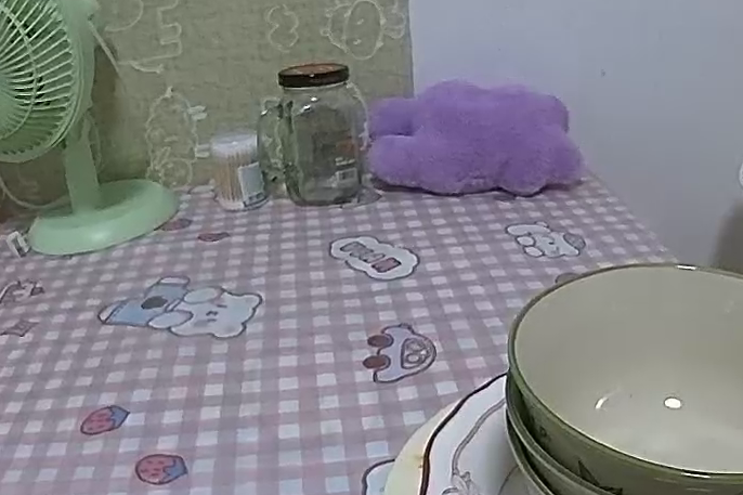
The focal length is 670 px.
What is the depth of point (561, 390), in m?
0.231
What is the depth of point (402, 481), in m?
0.285
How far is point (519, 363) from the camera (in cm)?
21.1
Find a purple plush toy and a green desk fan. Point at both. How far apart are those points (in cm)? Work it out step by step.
Purple plush toy: at (457, 139), depth ≈ 66.8 cm
Green desk fan: at (0, 30), depth ≈ 46.7 cm
Difference in the image plane ≈ 41.1 cm
Depth difference = 66.8 - 46.7 = 20.1 cm
Straight-line distance = √(difference in the image plane² + depth difference²) = √(41.1² + 20.1²) = 45.8 cm
